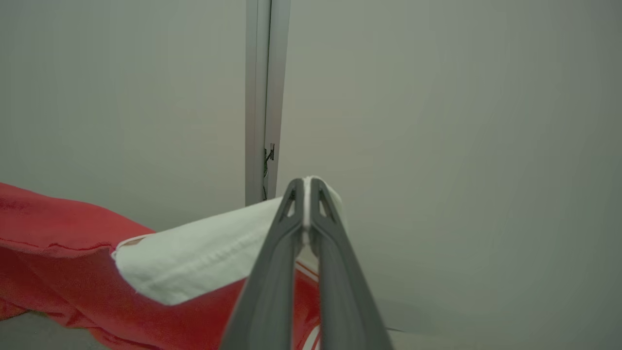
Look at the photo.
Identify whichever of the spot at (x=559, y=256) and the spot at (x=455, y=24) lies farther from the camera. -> The spot at (x=559, y=256).
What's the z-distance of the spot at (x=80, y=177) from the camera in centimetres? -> 53.2 cm.
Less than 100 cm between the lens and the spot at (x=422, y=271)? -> Yes.
